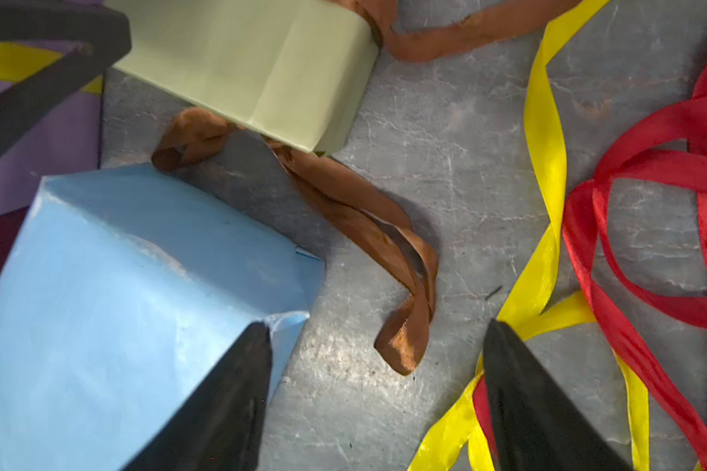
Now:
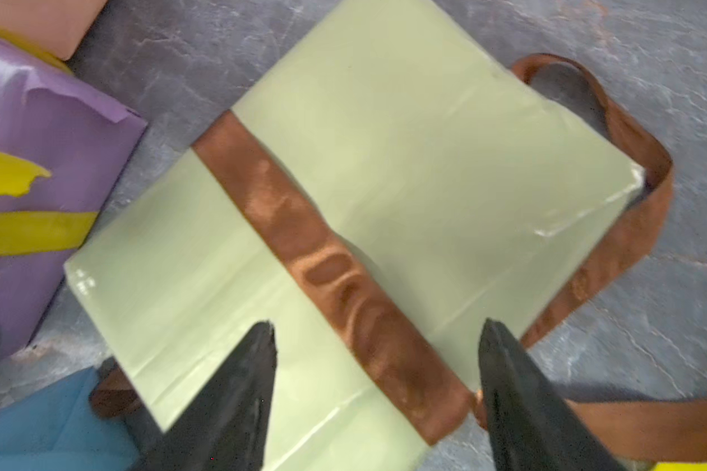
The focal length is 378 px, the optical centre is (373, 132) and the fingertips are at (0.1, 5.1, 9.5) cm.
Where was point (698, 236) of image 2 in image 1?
out of view
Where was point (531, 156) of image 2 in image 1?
out of view
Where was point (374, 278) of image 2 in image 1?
out of view
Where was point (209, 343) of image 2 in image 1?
[211, 33]
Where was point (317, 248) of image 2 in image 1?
out of view
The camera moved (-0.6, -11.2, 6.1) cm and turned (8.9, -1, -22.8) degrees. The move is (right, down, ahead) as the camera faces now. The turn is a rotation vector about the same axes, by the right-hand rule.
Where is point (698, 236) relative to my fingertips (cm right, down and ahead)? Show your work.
Same point in image 1: out of view, so can't triangulate
Estimated depth ≈ 18.5 cm
Right of the camera ≈ 16.0 cm
Down from the camera ≈ 4.8 cm
Offset = (right, down, depth) - fingertips = (16.0, 4.8, 18.5) - (0.1, 5.1, 9.5) = (15.9, -0.3, 9.0) cm
Would the fingertips close on that exact spot? no
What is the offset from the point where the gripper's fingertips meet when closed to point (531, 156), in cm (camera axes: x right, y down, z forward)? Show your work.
Same point in image 1: out of view, so can't triangulate
Estimated depth ≈ 13.3 cm
Right of the camera = (x - centre x) · depth / focal length = (531 - 373) · 13.3 / 378 = 5.6 cm
Down from the camera = (y - centre y) · depth / focal length = (156 - 132) · 13.3 / 378 = 0.8 cm
Offset = (right, down, depth) - fingertips = (5.6, 0.8, 13.3) - (0.1, 5.1, 9.5) = (5.5, -4.3, 3.8) cm
Would the fingertips close on that exact spot? no
